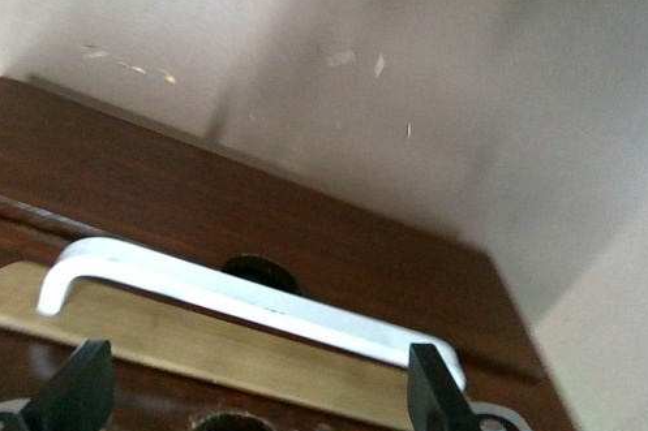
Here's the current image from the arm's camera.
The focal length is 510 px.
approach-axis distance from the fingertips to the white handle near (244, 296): 1.3 cm
